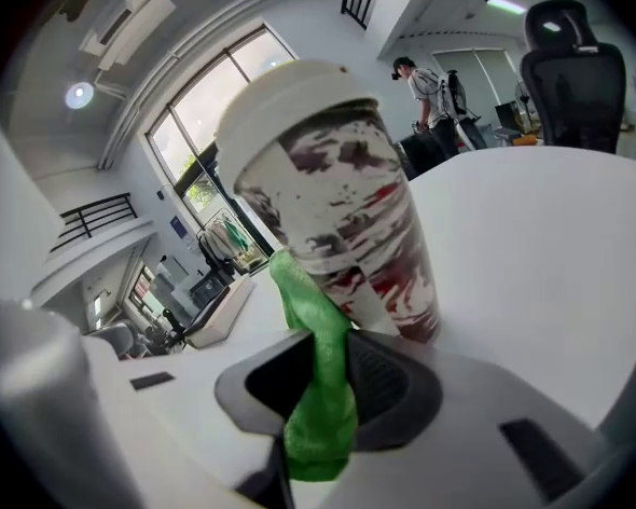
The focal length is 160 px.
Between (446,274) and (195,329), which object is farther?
(195,329)

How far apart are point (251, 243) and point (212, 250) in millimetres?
848

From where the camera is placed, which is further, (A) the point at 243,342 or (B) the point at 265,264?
(B) the point at 265,264

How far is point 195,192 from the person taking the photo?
296.8 cm

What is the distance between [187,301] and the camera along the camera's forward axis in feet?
10.35

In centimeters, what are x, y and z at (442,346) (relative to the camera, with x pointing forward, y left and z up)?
(10.8, -10.7, -8.2)

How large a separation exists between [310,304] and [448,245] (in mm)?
213

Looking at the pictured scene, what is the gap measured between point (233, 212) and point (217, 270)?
4.102ft

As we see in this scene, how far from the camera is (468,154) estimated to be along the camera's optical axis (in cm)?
38.6

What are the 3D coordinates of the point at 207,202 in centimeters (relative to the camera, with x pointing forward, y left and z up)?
(306.5, 239.0, 109.7)

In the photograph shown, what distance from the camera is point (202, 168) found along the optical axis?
8.924ft

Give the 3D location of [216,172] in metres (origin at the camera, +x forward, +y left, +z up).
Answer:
(2.780, 2.069, 1.626)

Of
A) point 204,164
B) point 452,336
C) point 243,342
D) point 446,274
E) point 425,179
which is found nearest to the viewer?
point 452,336

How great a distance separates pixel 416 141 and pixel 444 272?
2.42m

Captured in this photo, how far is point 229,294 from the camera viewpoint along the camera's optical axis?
1.430 ft

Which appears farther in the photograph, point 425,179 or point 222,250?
point 222,250

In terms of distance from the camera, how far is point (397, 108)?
199.4cm

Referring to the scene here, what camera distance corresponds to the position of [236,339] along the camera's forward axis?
0.32 meters

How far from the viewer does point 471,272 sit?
13.8 cm

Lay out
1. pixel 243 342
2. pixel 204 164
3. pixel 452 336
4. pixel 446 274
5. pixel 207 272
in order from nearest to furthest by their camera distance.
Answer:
1. pixel 452 336
2. pixel 446 274
3. pixel 243 342
4. pixel 204 164
5. pixel 207 272

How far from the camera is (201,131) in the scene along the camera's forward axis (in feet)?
7.97

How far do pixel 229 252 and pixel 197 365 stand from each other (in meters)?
2.97

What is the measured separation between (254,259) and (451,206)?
152.64 inches
